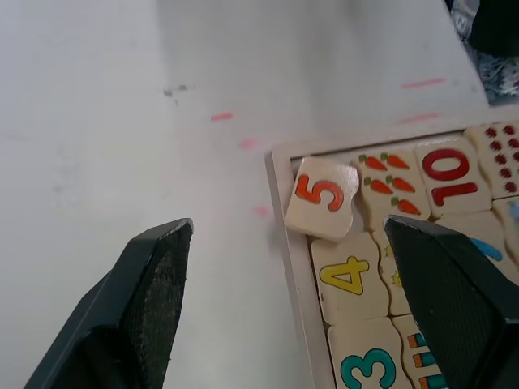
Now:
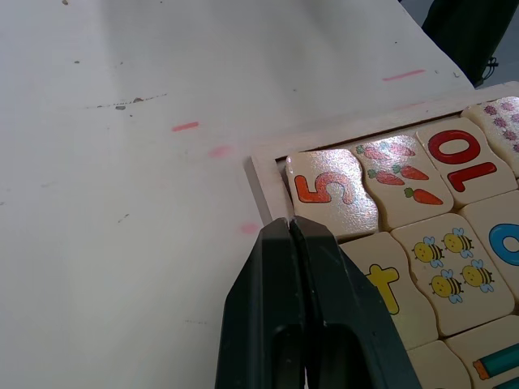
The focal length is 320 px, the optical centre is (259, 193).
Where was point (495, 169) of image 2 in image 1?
[475, 190]
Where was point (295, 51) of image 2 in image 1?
[326, 49]
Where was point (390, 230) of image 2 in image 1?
[371, 231]
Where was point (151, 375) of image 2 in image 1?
[182, 308]
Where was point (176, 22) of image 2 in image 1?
[220, 7]
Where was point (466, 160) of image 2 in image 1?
[453, 179]
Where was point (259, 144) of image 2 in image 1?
[279, 141]
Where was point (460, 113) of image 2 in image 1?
[463, 131]
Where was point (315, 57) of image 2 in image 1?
[342, 57]
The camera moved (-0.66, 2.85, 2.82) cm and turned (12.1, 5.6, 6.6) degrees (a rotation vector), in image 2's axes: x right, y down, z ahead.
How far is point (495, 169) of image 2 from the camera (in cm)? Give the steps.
In image 1: (475, 190)
Lens distortion: small
With the camera's turn undone = (475, 190) rotated by (-12.1, -5.6, -6.6) degrees = (437, 234)
Parallax in y = 234 − 169 = 65 px
Pixels from centre = 234 − 193 = 41 px
Depth = (focal length × move down − pixels from centre × move ahead) ÷ parallax = (320 × 2.85 − 41 × 2.82) ÷ 65 = (912 − 115.62) ÷ 65 = 796.38 ÷ 65 = 12.3 cm
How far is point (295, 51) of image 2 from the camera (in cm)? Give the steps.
In image 1: (326, 49)
Lens distortion: small
With the camera's turn undone = (326, 49) rotated by (-12.1, -5.6, -6.6) degrees = (279, 121)
Parallax in y = 121 − 51 = 70 px
Pixels from centre = 121 − 193 = -72 px
Depth = (focal length × move down − pixels from centre × move ahead) ÷ parallax = (320 × 2.85 − (-72) × 2.82) ÷ 70 = (912 − (-203.04)) ÷ 70 = 1115.04 ÷ 70 = 15.9 cm
